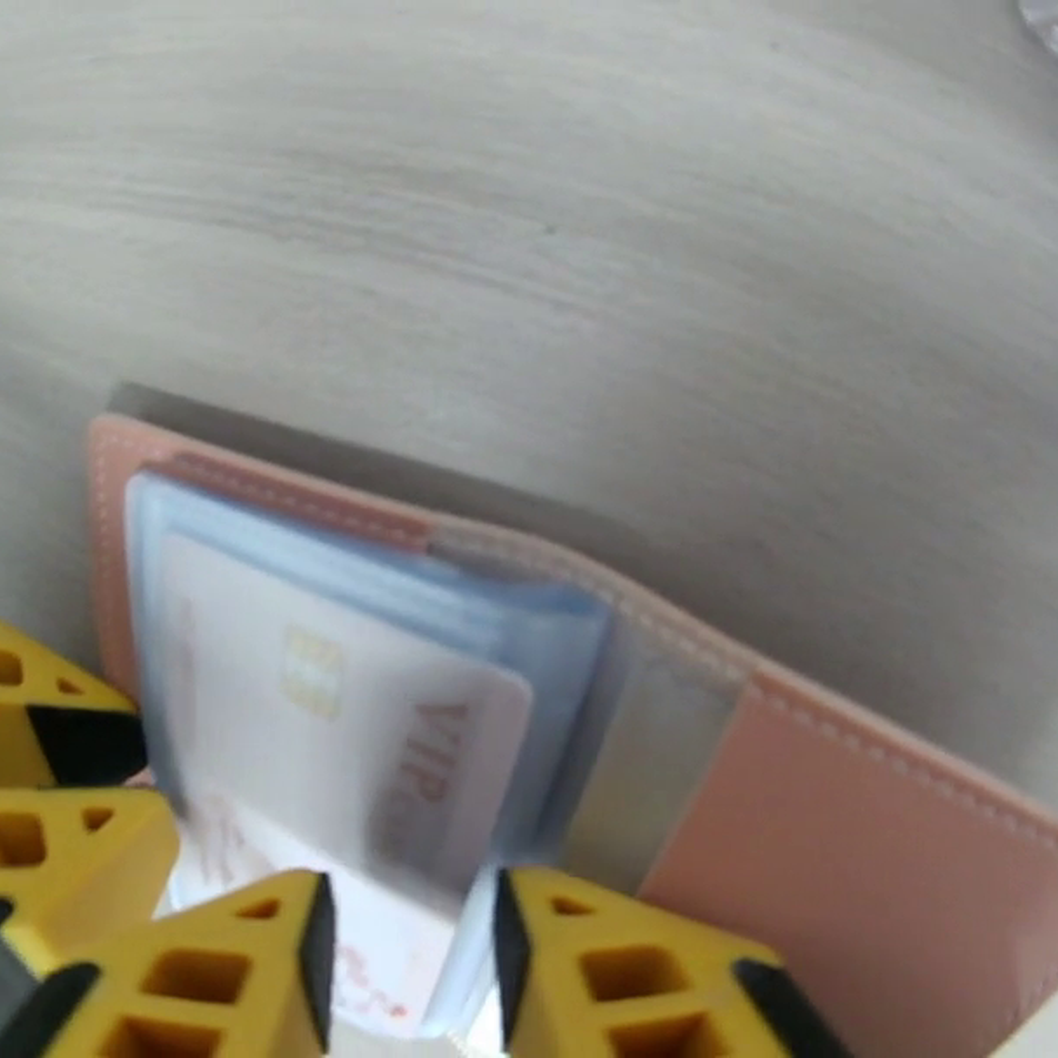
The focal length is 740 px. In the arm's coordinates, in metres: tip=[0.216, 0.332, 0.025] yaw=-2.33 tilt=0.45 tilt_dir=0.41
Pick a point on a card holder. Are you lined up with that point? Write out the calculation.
Card holder: pixel (756, 803)
Spot straight below the gripper: (451, 892)
Gap right in the picture ≈ 0.036 m
Gap up in the picture ≈ 0.022 m
Picture right, in the arm's axes = (cos(yaw), sin(yaw)) = (cos(-2.33), sin(-2.33)) = (-0.688, -0.725)
Picture up, in the arm's axes = (-sin(yaw), cos(yaw)) = (0.725, -0.688)
Move = gap right × picture right + gap up × picture up = 0.036 × (-0.688, -0.725) + 0.022 × (0.725, -0.688) = (-0.009, -0.041) m
Target = tip + move = (0.216, 0.332) + (-0.009, -0.041) = (0.207, 0.291) m
Length of the move = √((-0.009)² + (-0.041)²) = 0.042 m
Lined up (within 0.02 m)? 0.042 ≥ 0.02, so no
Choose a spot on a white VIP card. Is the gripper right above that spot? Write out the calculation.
White VIP card: pixel (359, 733)
Spot straight below the gripper: (451, 892)
Gap right in the picture ≈ -0.013 m
Gap up in the picture ≈ 0.024 m
Picture right, in the arm's axes = (cos(yaw), sin(yaw)) = (cos(-2.33), sin(-2.33)) = (-0.688, -0.725)
Picture up, in the arm's axes = (-sin(yaw), cos(yaw)) = (0.725, -0.688)
Move = gap right × picture right + gap up × picture up = -0.013 × (-0.688, -0.725) + 0.024 × (0.725, -0.688) = (0.026, -0.007) m
Target = tip + move = (0.216, 0.332) + (0.026, -0.007) = (0.242, 0.325) m
Length of the move = √(0.026² + (-0.007)²) = 0.027 m
Lined up (within 0.02 m)? 0.027 ≥ 0.02, so no
